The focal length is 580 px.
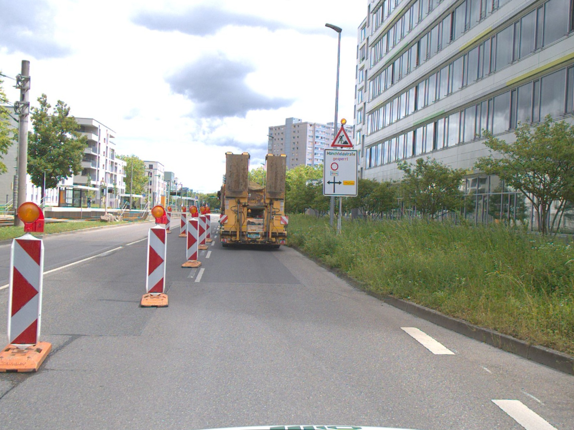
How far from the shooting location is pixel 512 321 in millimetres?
7020

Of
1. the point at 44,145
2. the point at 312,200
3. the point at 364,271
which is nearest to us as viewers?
the point at 364,271

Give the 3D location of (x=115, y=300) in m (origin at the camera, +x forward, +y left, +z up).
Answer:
(9.36, 2.77, -1.31)

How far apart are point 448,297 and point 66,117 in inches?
2814

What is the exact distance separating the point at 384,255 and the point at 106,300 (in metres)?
6.30

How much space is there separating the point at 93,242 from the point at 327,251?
1113 cm

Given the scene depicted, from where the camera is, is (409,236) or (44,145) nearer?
(409,236)

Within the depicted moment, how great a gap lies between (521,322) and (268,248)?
16166 mm

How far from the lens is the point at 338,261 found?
48.5ft

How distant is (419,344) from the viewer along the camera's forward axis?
6.93 metres

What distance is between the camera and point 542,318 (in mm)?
6800

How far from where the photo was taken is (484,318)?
24.2 feet

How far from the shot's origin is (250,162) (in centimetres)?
2101

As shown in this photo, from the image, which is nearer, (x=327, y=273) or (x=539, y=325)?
(x=539, y=325)

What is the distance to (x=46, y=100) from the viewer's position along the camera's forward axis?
71789mm

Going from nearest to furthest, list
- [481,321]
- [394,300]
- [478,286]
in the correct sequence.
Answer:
[481,321], [478,286], [394,300]

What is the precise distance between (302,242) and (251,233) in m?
2.14

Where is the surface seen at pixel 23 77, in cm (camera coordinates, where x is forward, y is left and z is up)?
(2910, 1328, 661)

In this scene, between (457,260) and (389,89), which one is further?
(389,89)

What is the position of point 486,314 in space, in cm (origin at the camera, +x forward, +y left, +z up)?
(753, -259, -123)

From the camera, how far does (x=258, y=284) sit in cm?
1188

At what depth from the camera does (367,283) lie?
11.4 metres

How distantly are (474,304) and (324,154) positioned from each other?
1274 cm
